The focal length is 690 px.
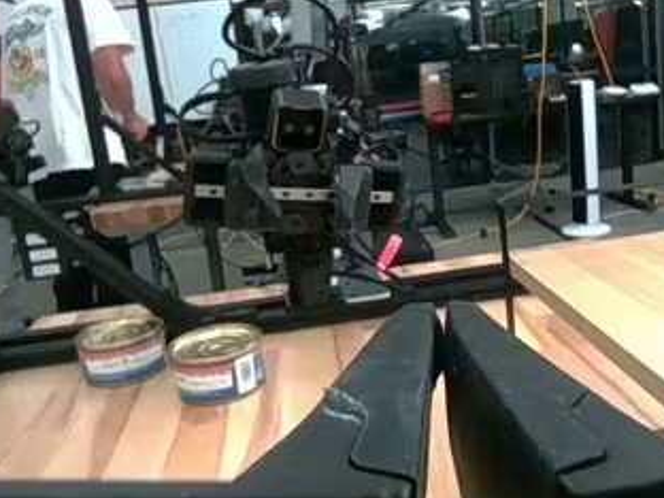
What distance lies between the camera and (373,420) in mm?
69

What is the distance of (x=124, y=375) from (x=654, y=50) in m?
3.528

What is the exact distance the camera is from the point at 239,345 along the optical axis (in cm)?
62.6

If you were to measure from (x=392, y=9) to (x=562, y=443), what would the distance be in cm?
344.0

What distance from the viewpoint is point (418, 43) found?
10.931 feet

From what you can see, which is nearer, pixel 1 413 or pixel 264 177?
pixel 264 177

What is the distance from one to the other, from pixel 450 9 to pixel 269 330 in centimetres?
291.2

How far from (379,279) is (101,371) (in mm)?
315

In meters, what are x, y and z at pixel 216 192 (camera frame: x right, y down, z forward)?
(-0.094, -0.047, 0.578)

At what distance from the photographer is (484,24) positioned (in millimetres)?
3330

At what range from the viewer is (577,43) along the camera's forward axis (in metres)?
3.406

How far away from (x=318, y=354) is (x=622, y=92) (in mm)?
3077

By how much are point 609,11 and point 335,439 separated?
3.805m

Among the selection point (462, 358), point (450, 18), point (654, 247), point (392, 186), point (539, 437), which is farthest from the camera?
point (450, 18)

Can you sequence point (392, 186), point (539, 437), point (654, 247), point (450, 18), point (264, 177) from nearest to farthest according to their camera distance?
1. point (539, 437)
2. point (654, 247)
3. point (264, 177)
4. point (392, 186)
5. point (450, 18)

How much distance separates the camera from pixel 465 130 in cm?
336.1

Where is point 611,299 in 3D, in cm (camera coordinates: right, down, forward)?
(13.3, 2.4, 32.1)

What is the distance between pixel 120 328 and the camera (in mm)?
703

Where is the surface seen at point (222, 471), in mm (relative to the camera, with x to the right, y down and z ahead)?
(-75, 154, 495)

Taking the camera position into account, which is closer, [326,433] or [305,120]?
[326,433]

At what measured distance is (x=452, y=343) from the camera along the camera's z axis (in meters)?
0.093

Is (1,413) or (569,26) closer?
(1,413)

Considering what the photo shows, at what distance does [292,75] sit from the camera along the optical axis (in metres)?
0.603
